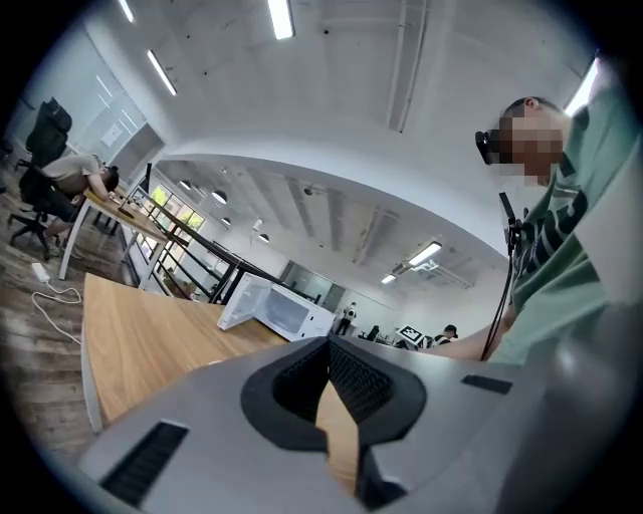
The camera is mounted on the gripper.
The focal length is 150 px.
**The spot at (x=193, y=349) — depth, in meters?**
0.302 m.

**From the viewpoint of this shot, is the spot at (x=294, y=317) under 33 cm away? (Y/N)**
N.

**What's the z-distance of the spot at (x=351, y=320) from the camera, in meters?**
5.502 m.

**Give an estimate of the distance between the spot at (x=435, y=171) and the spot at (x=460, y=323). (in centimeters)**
334.2 cm.

